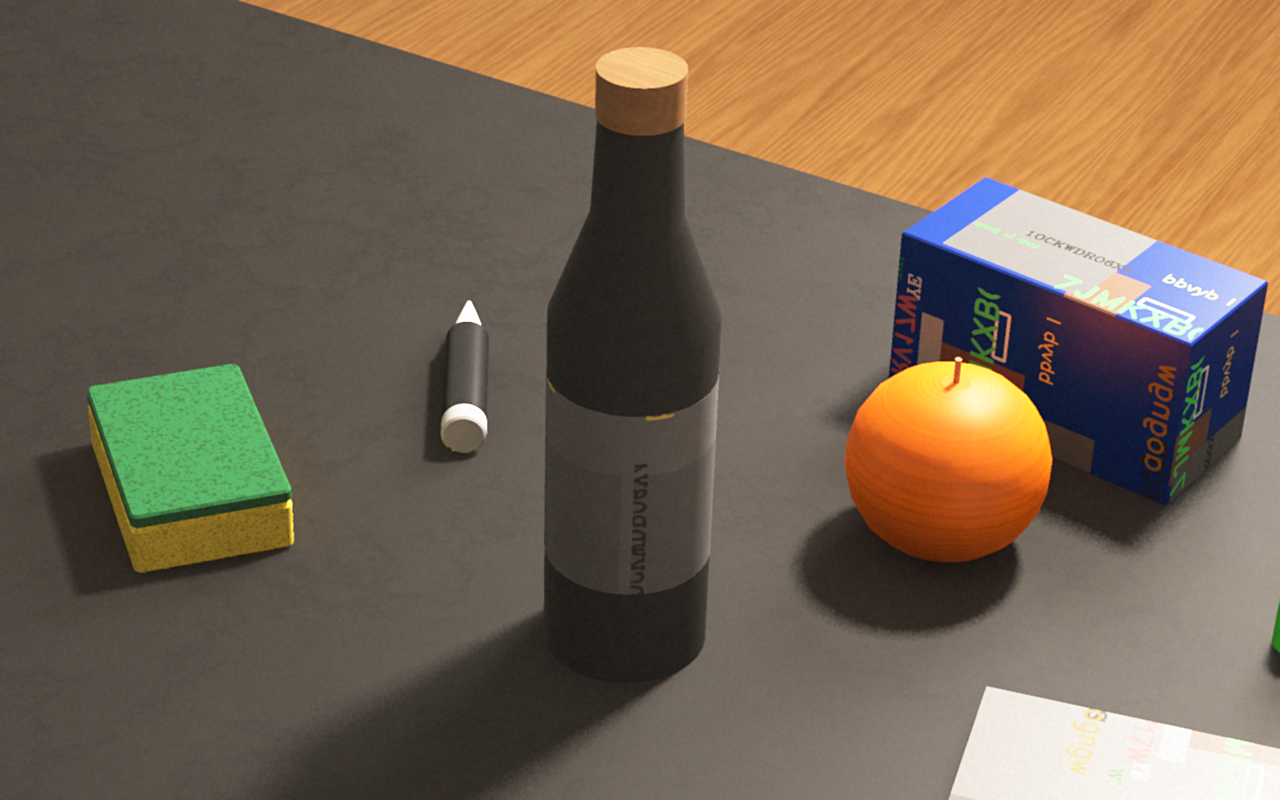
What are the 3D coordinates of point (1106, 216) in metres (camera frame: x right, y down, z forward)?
(0.528, -0.208, 3.134)

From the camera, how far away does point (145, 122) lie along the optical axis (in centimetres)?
135.2

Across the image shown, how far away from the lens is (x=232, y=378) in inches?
43.73

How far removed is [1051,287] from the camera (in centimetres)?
109.3

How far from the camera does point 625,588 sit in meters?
0.98

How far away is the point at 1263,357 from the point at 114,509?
0.49m

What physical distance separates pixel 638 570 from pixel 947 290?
224mm

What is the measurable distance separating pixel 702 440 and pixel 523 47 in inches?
100.25

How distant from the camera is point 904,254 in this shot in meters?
1.13

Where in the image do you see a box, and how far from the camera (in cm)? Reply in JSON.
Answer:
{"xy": [1085, 331], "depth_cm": 108.9}

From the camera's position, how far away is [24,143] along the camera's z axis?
4.366 feet

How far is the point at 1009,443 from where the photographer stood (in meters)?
1.03

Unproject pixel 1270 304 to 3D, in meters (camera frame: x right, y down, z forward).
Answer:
(0.678, -0.103, 2.980)

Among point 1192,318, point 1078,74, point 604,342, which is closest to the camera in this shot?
point 604,342

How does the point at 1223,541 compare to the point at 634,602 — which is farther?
the point at 1223,541

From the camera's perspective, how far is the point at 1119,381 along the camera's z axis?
1089 millimetres

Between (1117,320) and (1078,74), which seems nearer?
(1117,320)

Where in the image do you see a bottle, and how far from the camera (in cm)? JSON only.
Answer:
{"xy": [631, 396], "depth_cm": 93.2}

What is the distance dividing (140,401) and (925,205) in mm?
2126
